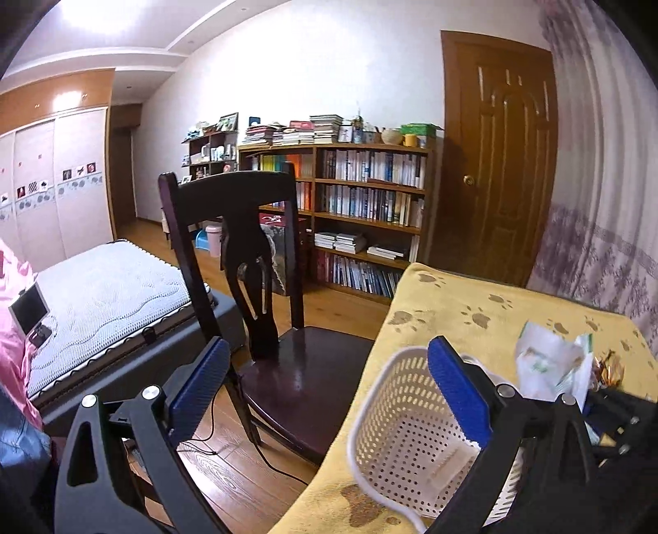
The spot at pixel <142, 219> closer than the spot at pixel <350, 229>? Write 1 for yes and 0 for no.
0
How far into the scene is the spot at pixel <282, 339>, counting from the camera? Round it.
0.8 m.
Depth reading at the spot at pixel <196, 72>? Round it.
2.3 m.
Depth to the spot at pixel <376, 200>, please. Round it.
1.7 m.
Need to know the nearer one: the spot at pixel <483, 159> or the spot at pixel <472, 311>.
The spot at pixel <472, 311>.
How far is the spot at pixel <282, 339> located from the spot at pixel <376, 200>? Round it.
1.2 m.
